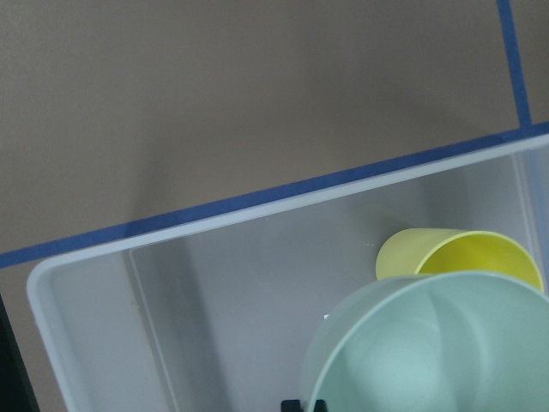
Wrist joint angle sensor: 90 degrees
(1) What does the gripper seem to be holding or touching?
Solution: It seems to be holding a pale mint-green cup or bowl by its rim.
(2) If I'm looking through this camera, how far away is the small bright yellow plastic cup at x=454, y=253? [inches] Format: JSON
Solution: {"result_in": 10.8}
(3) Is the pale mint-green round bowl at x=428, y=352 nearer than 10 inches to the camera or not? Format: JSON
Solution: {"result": true}
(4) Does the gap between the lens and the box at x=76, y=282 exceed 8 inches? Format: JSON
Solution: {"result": true}
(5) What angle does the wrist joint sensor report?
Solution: 90 degrees
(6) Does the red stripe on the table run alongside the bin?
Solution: Yes, but the stripe is blue.
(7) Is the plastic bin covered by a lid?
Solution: No, the bin is open at the top.
